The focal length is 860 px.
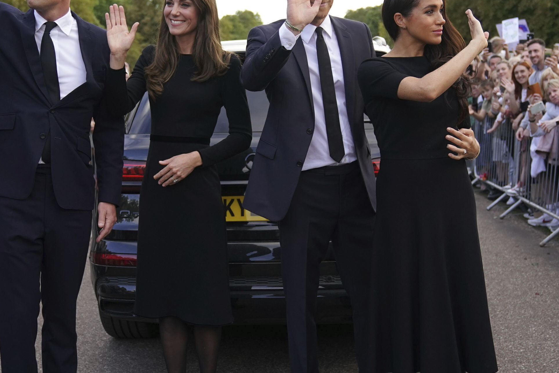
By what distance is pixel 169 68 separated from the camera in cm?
412

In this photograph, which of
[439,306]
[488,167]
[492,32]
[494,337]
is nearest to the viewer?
[439,306]

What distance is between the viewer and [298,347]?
4.14 meters

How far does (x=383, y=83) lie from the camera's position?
3.71 m

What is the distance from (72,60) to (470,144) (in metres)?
1.81

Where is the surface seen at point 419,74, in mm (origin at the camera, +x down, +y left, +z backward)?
(-491, -610, -3798)

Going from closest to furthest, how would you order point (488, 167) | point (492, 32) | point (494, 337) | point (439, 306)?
point (439, 306), point (494, 337), point (488, 167), point (492, 32)

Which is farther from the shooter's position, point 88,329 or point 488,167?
point 488,167

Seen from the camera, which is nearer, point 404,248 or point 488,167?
point 404,248

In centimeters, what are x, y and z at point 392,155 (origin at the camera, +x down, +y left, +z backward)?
(-14, -49, -382)

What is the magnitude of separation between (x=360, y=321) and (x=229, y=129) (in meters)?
1.15

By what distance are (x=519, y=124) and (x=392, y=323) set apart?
813 cm

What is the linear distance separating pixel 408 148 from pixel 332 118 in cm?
47

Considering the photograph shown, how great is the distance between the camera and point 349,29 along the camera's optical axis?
14.1 feet

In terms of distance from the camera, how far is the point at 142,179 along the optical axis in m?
4.73

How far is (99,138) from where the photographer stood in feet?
13.5

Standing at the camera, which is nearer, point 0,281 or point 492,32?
point 0,281

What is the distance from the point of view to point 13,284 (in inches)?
148

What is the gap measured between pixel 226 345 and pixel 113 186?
190cm

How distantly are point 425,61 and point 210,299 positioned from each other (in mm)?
1506

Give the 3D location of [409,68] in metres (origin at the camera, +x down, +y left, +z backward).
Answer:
(-0.51, -0.56, -3.79)

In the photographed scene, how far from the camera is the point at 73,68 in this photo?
3.88 meters

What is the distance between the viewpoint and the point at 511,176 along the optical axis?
12.0 metres
